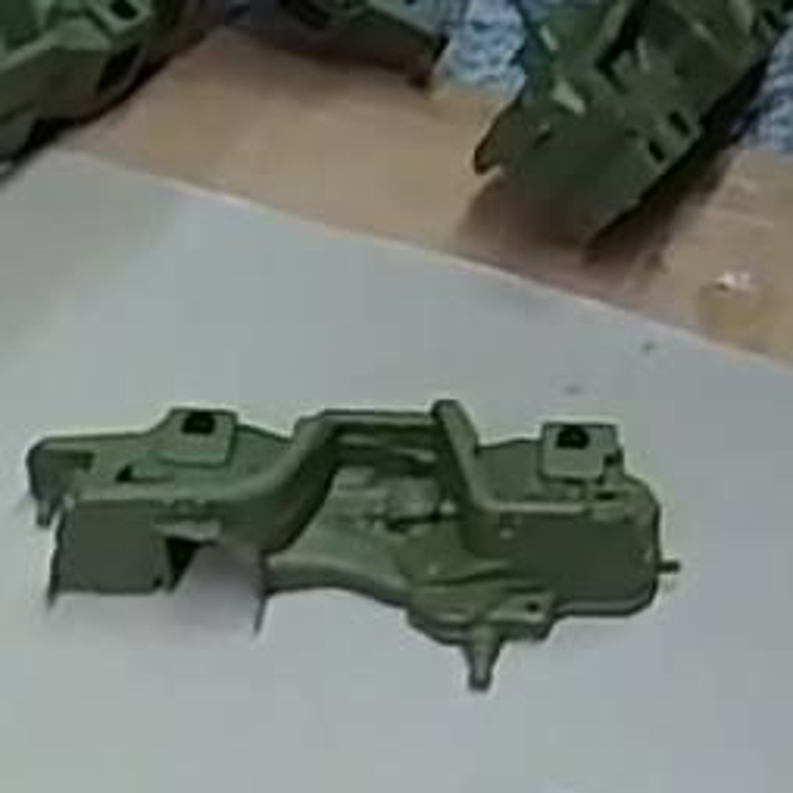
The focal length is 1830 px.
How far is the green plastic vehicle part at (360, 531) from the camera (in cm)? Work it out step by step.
Opposite edges: (28, 469), (676, 568)
Actual size ≈ 19.3 cm
Apparent size = √((676 − 28)² + (568 − 469)²) = 656 px
Distance from the camera = focal length × actual size / apparent size = 1830 × 19.3 / 656 = 53.8 cm
